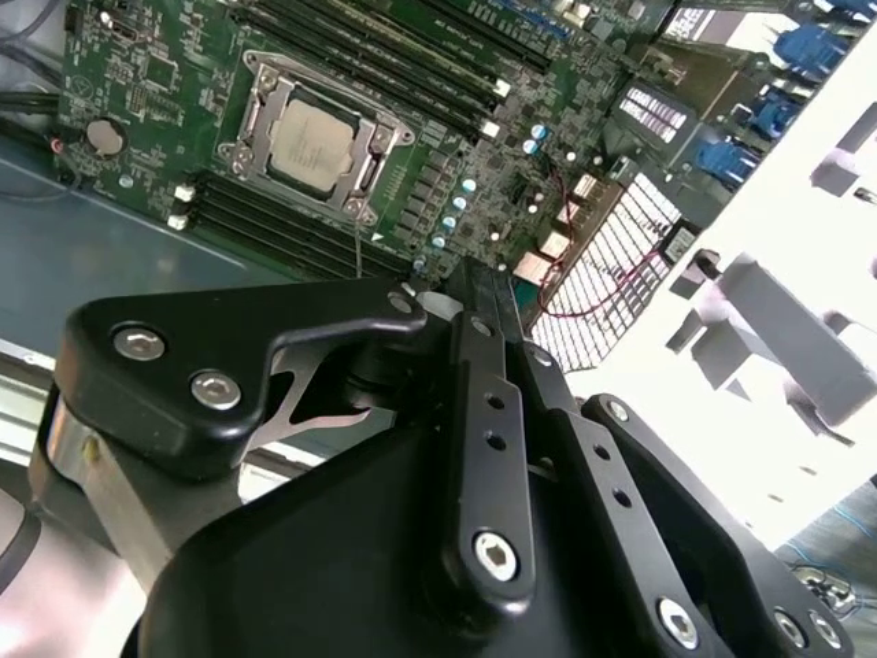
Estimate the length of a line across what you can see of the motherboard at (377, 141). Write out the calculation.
Real size ≈ 31.4 cm
Edge pixels: (65, 141), (598, 141)
Apparent size = 598 - 65 = 533 px
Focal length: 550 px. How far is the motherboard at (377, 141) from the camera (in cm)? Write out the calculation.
Depth = focal length * real size / apparent size = 550 * 31.4 / 533 = 32.4 cm
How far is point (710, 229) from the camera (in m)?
0.18
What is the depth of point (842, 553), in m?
1.77
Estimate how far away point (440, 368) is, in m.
0.11
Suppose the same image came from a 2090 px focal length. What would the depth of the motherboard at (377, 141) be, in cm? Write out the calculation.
Depth = focal length * real size / apparent size = 2090 * 31.4 / 533 = 123.1 cm
